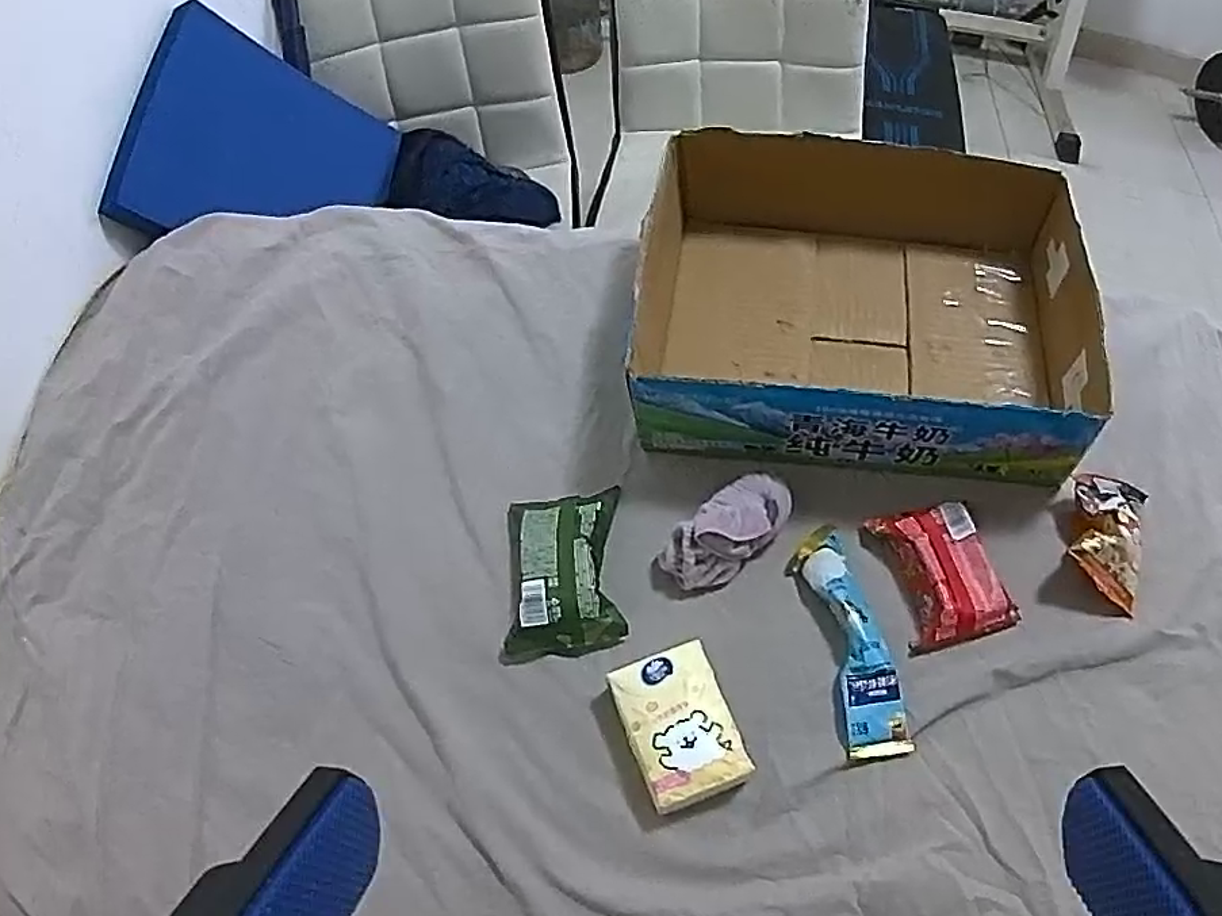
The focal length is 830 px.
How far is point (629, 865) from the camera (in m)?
0.45
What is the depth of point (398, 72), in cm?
99.9
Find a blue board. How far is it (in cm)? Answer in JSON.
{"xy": [228, 130], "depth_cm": 76.0}
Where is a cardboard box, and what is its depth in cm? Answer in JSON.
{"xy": [836, 302], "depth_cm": 64.0}
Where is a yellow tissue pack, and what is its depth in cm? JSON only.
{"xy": [671, 711], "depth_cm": 48.6}
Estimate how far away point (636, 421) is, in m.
0.55
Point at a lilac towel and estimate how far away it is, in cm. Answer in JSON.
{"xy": [739, 521], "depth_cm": 54.7}
